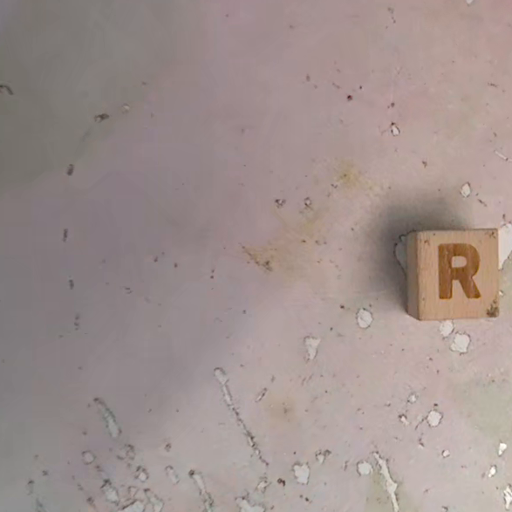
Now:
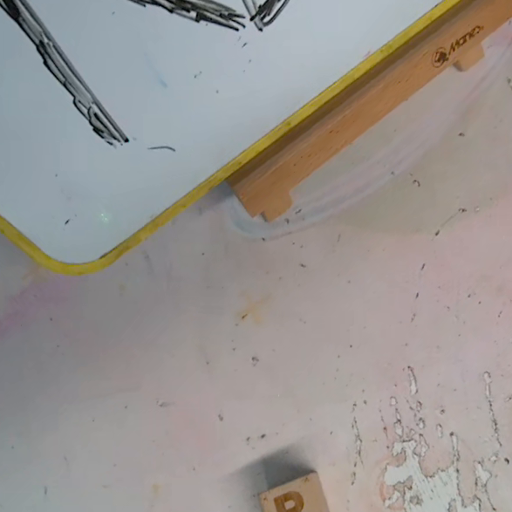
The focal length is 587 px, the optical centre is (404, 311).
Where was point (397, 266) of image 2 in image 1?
[21, 249]
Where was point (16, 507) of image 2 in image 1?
out of view
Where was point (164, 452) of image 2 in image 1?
out of view
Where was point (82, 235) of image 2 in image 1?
out of view
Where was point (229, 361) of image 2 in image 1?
out of view
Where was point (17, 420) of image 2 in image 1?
out of view
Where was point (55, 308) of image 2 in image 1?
out of view
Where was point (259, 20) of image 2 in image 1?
out of view
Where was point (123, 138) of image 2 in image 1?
out of view
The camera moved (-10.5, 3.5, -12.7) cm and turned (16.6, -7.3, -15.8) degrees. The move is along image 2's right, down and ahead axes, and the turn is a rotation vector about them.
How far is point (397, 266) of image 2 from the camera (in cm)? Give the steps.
Match in image 1: (21, 249)
Lens distortion: small
Corrected for the turn = (21, 249) rotated by (-16.6, 7.3, 15.8) degrees = (129, 332)
Shift in x = 129 - 397 = -268 px
Pixels from centre = 129 - 404 = -275 px
Depth = (focal length · move right - pixels from centre · move ahead) / shift = (587 · (-10.5) - (-275) · (-12.7)) / (-268) = (-6163.5 - 3492.5) / (-268) = -9656 / (-268) = 36.0 cm
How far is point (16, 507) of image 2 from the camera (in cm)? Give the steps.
Match in image 1: out of view, so can't triangulate
Depth by eye ≈ 33.7 cm
